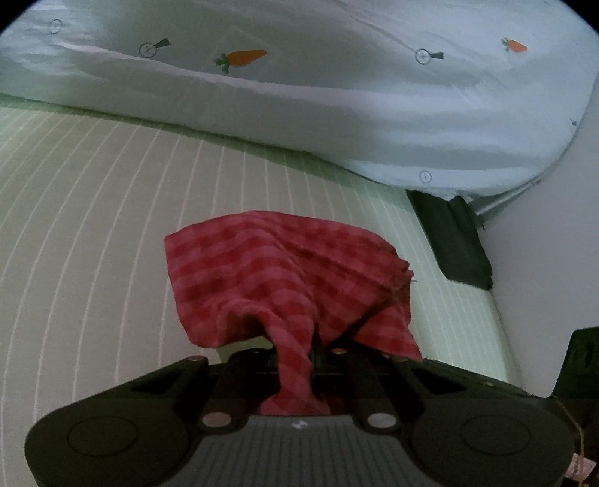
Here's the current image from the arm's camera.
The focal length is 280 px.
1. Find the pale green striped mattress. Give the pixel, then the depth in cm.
(94, 225), 24.6 centimetres
